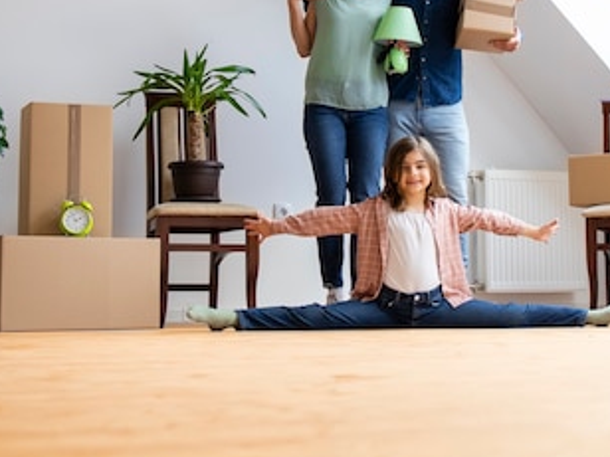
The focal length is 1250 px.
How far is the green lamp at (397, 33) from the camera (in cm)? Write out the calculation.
Edge pixels: (398, 5), (398, 74)
True size ≈ 21.6 cm
Size in pixels = 74 − 5 = 69 px
Distance = focal length × true size ÷ size in pixels = 1250 × 21.6 ÷ 69 = 391.3 cm
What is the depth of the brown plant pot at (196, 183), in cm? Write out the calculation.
Edge pixels: (169, 167), (223, 167)
True size ≈ 19.4 cm
Size in pixels = 223 − 169 = 54 px
Distance = focal length × true size ÷ size in pixels = 1250 × 19.4 ÷ 54 = 449.1 cm
